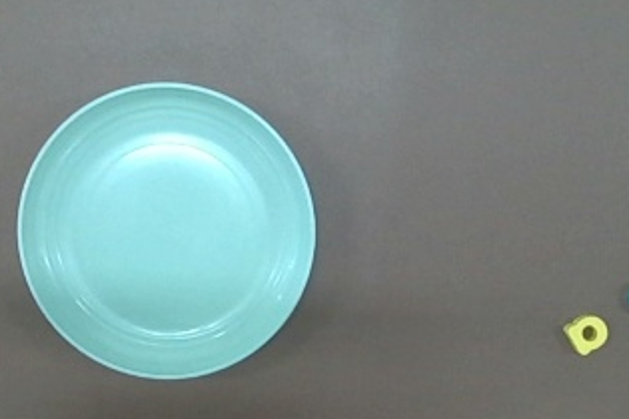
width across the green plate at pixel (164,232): 197 millimeters.
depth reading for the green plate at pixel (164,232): 533 millimeters.
